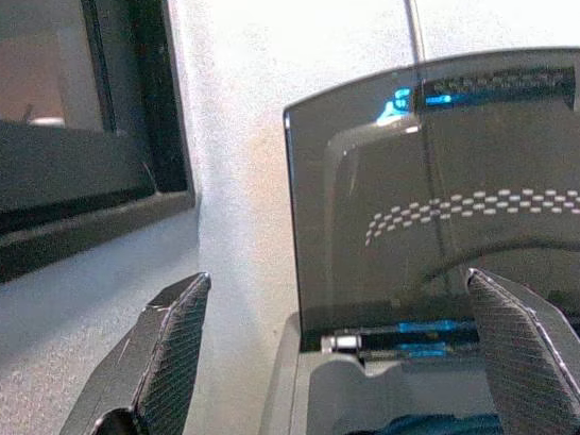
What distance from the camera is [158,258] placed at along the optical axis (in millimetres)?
507

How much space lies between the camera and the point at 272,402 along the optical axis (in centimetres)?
39.2

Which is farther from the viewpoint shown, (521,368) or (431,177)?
(431,177)

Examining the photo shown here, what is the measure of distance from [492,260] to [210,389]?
46.3cm

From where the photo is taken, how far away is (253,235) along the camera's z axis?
652 millimetres

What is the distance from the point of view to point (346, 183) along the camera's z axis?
1.481ft

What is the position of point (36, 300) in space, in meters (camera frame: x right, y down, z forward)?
(-0.171, 0.056, 0.288)

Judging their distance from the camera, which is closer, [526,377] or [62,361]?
[526,377]

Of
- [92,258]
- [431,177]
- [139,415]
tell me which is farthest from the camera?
[431,177]

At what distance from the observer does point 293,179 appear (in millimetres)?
456

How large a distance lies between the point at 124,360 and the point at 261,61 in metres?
0.588

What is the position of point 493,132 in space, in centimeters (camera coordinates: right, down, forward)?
(19.9, -8.3, 42.6)

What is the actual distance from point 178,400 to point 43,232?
0.839 feet

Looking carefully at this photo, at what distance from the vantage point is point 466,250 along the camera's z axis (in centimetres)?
46.1

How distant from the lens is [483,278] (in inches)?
4.14

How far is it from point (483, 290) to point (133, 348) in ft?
0.259

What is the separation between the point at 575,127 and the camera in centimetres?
42.0

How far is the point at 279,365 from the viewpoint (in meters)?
0.446

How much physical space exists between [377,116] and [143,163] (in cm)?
29.4

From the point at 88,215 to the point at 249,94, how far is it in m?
0.321

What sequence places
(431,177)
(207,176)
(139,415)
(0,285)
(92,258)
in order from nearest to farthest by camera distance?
(139,415) < (0,285) < (92,258) < (431,177) < (207,176)

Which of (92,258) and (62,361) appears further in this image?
(92,258)

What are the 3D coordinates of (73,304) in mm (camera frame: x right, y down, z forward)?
(-166, 67, 328)
